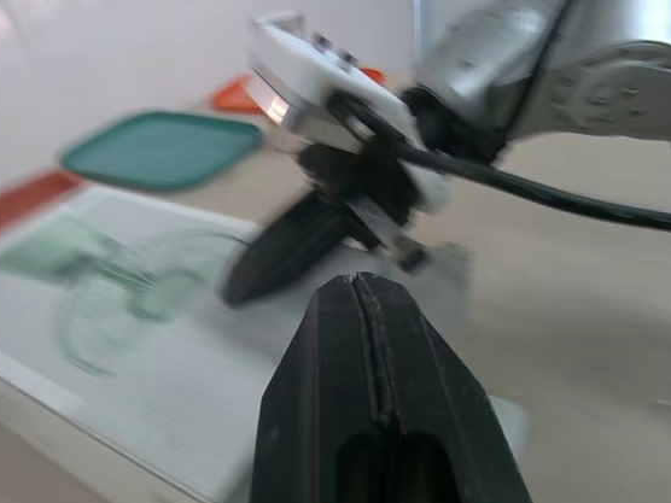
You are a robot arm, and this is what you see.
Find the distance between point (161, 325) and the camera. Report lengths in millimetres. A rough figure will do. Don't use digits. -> Two hundred forty-five millimetres
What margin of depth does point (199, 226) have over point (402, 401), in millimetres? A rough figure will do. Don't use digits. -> Two hundred sixty-six millimetres
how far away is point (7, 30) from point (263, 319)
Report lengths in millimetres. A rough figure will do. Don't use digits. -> Seven hundred sixteen millimetres
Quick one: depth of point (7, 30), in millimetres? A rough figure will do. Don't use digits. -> Six hundred eighty-six millimetres
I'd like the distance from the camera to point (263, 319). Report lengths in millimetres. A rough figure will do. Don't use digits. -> Two hundred thirty-six millimetres
